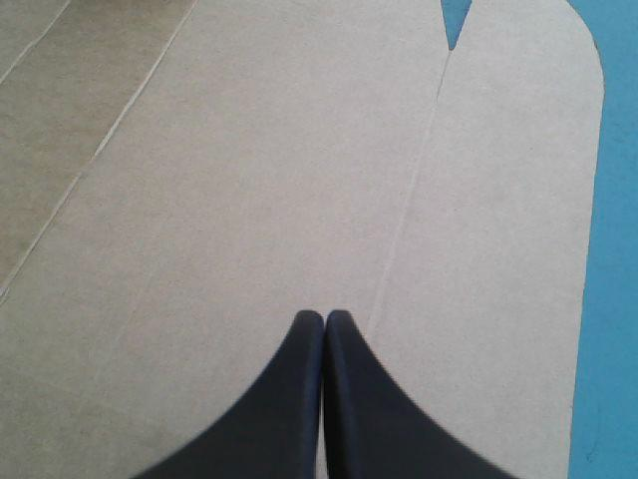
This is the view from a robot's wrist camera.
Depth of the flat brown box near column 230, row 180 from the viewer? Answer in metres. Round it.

0.29 metres.

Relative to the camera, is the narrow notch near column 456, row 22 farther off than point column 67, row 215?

Yes.

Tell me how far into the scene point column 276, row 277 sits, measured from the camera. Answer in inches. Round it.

10 inches.

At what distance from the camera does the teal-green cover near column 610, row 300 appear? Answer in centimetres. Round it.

26 centimetres.

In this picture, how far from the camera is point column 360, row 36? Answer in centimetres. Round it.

35 centimetres.

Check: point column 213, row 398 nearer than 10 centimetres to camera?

No.

